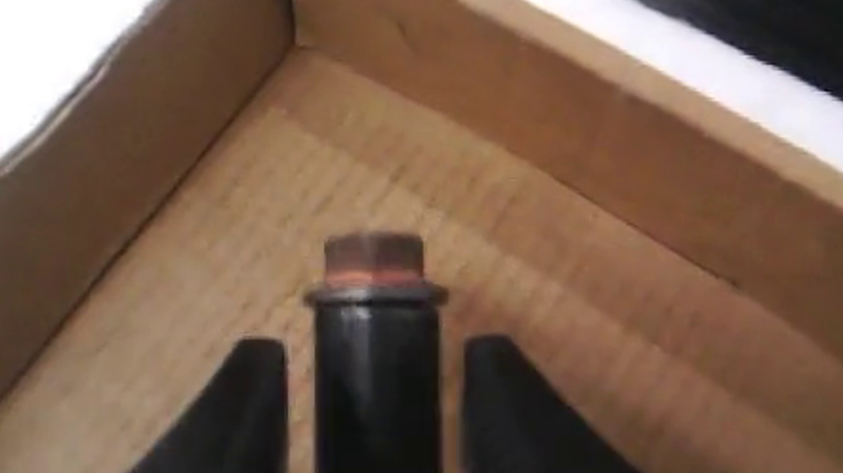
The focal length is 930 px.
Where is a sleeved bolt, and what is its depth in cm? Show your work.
Location: (378, 441)
Endpoints: (315, 440), (441, 440)
Size in the image = 441 - 315 = 126 px
Actual size ≈ 1.5 cm
Depth = focal length · actual size / size in the image = 930 · 1.5 / 126 = 11.1 cm
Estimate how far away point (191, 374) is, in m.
0.170
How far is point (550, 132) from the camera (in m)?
0.167
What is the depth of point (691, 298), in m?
0.169
